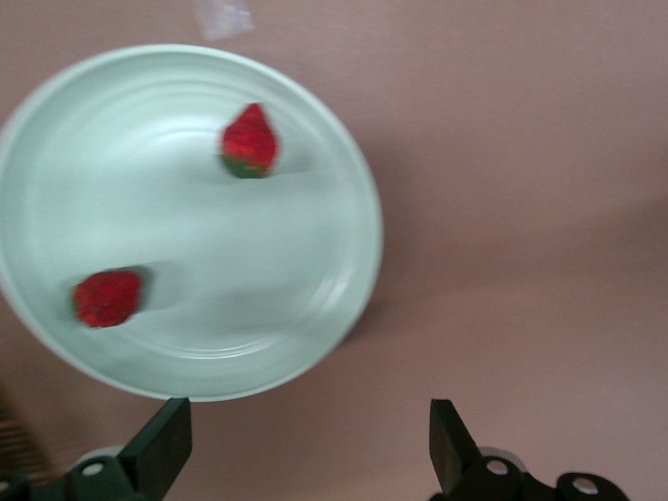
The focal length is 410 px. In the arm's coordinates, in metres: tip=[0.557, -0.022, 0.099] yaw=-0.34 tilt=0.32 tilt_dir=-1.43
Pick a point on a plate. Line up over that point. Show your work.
Plate: pixel (261, 266)
Spot straight below the gripper: (296, 298)
Error right in the picture ≈ -0.019 m
Error up in the picture ≈ 0.022 m
Picture right, in the arm's axes = (cos(yaw), sin(yaw)) = (cos(-0.34), sin(-0.34)) = (0.943, -0.333)
Picture up, in the arm's axes = (-sin(yaw), cos(yaw)) = (0.333, 0.943)
Move = error right * picture right + error up * picture up = -0.019 * (0.943, -0.333) + 0.022 * (0.333, 0.943) = (-0.011, 0.027) m
Goal = tip + move = (0.557, -0.022) + (-0.011, 0.027) = (0.546, 0.005) m
Length of the move = sqrt((-0.011)^2 + 0.027^2) = 0.029 m
Lined up already (within 0.02 m)? 0.029 >= 0.02, so no
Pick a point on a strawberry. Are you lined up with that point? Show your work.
Strawberry: pixel (248, 141)
Spot straight below the gripper: (296, 298)
Error right in the picture ≈ -0.019 m
Error up in the picture ≈ 0.098 m
Picture right, in the arm's axes = (cos(yaw), sin(yaw)) = (cos(-0.34), sin(-0.34)) = (0.943, -0.333)
Picture up, in the arm's axes = (-sin(yaw), cos(yaw)) = (0.333, 0.943)
Move = error right * picture right + error up * picture up = -0.019 * (0.943, -0.333) + 0.098 * (0.333, 0.943) = (0.015, 0.099) m
Goal = tip + move = (0.557, -0.022) + (0.015, 0.099) = (0.572, 0.077) m
Length of the move = sqrt(0.015^2 + 0.099^2) = 0.100 m
Lined up (within 0.02 m)? 0.100 >= 0.02, so no
